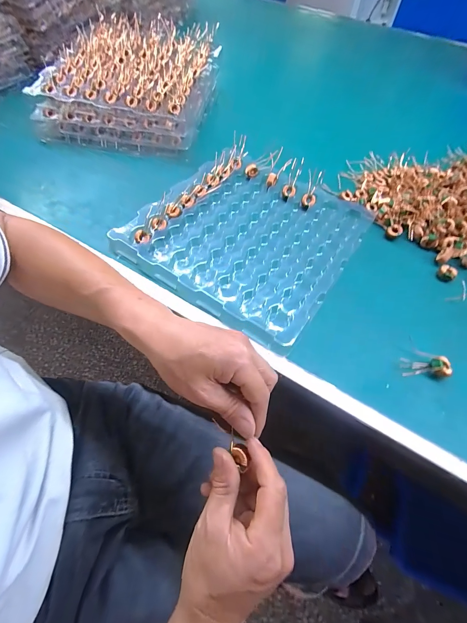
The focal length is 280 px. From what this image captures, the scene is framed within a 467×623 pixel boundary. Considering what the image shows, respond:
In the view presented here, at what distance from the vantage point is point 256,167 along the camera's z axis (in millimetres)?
470

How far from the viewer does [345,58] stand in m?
0.94

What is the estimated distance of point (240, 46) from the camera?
1034mm

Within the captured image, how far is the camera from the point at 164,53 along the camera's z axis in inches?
21.16

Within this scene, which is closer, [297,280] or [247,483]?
[247,483]

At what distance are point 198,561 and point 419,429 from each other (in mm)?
237

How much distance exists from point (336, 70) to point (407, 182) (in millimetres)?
844

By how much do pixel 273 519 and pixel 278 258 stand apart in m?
0.28

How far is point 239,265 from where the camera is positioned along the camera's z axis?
1.228ft

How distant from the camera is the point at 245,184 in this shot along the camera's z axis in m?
0.48

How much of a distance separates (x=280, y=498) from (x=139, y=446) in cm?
20.3

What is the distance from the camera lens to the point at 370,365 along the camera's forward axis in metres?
0.32

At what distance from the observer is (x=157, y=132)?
1.576ft

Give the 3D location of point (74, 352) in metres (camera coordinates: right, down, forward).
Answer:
(-0.599, 0.155, 1.039)

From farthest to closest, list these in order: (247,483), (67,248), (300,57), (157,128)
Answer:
(300,57), (157,128), (67,248), (247,483)

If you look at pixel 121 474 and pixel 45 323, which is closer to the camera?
pixel 121 474

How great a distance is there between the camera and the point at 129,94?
0.48 metres

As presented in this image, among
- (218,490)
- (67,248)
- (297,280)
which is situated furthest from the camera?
(297,280)

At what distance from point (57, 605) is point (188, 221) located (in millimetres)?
450

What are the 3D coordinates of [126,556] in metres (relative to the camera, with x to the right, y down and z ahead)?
(-0.120, 0.276, 0.309)

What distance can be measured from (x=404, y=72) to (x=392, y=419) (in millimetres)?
1170

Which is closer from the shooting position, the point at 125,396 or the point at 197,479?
the point at 197,479

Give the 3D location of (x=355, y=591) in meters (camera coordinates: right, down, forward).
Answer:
(0.271, 0.625, 0.613)
